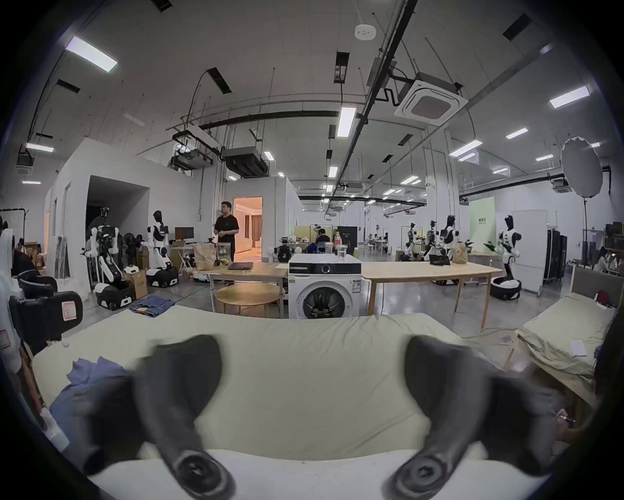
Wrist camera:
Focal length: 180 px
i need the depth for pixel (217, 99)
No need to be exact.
3.9 meters
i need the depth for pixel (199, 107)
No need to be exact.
4.0 meters
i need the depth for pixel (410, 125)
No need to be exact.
5.1 meters
